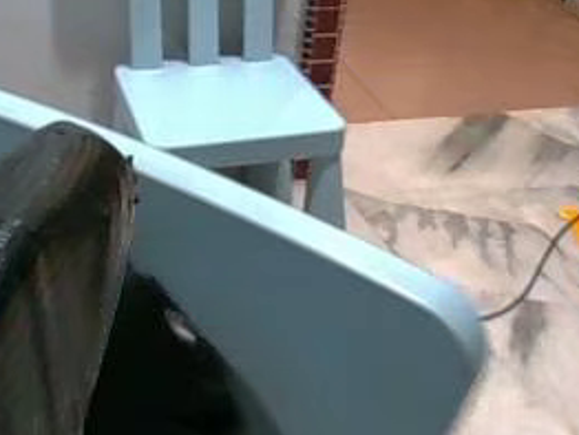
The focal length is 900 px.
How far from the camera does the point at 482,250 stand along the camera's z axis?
1545 mm

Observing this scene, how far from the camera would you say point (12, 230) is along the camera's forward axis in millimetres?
73

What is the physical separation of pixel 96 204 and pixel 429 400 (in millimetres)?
366

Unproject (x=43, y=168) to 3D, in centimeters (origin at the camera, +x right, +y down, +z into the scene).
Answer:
(-2.2, -0.5, 8.3)

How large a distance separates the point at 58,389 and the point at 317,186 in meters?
1.232

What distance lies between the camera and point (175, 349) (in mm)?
362

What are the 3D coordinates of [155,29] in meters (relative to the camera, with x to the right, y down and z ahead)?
(-0.203, -0.285, 1.365)

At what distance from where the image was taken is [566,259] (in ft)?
5.098

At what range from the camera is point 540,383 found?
4.250 ft

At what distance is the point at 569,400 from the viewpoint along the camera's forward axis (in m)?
1.273

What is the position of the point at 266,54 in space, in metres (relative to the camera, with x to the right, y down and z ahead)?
(-0.038, -0.264, 1.444)

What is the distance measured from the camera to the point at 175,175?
474 millimetres

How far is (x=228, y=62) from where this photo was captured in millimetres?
1417

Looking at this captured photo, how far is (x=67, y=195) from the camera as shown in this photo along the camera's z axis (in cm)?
8.1

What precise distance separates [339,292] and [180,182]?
4.02 inches
